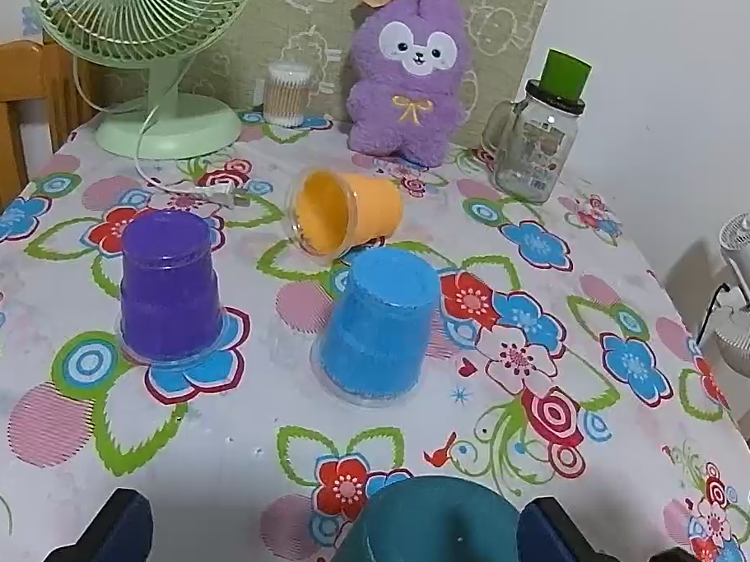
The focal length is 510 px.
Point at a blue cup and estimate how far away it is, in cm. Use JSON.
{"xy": [374, 341], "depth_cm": 28.3}
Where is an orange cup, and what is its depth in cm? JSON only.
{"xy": [365, 200], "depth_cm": 37.6}
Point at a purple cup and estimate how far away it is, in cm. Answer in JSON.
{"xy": [168, 282], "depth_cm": 27.2}
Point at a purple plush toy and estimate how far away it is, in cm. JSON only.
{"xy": [410, 52], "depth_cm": 48.9}
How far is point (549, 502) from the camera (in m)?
0.107
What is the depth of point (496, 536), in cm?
15.2
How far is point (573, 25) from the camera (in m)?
0.510
